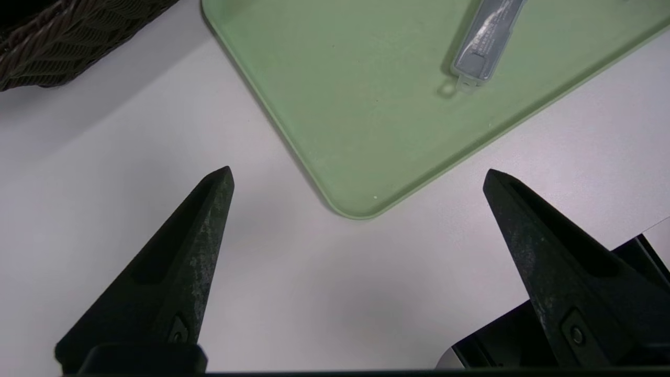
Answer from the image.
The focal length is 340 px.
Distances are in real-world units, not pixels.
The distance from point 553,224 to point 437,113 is 23.1 cm.
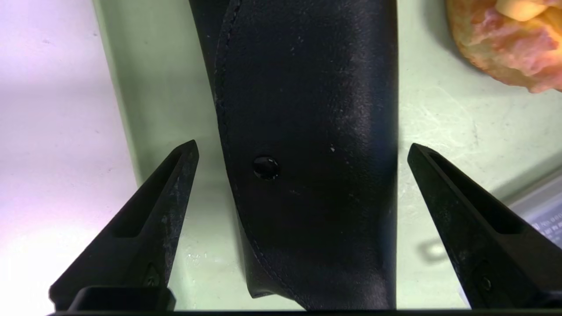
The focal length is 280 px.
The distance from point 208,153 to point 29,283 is 13.1 cm.
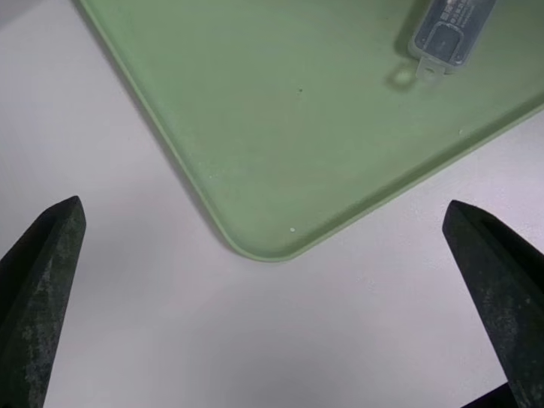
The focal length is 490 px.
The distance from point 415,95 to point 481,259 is 22.3 cm.
